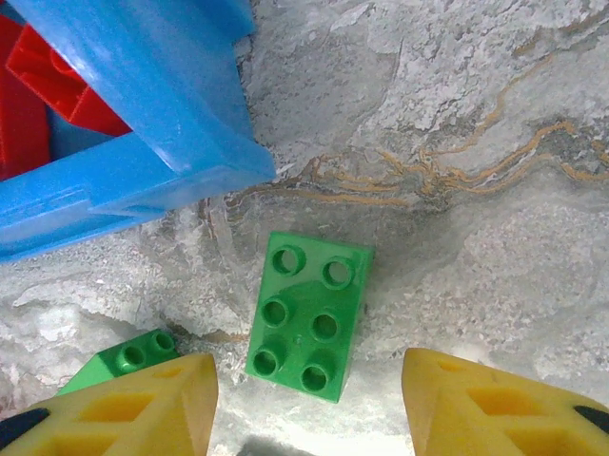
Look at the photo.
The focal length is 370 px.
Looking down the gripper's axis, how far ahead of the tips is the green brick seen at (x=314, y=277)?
0.027 m
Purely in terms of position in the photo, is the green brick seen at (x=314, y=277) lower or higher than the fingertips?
higher
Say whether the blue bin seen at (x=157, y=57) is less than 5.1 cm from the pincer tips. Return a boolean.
false
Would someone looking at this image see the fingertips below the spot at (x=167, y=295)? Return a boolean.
true
